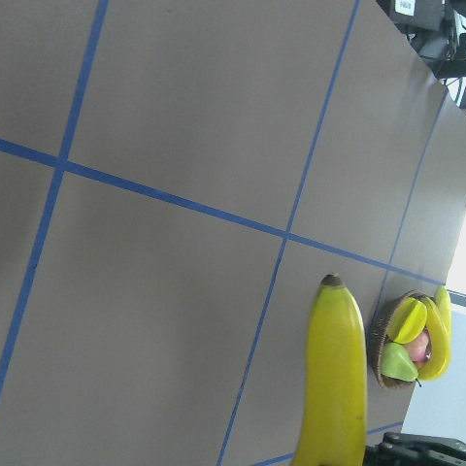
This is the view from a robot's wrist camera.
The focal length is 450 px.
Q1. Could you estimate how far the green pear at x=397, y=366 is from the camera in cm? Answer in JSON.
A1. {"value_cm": 98.0}

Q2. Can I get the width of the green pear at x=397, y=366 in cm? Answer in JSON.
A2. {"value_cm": 6.8}

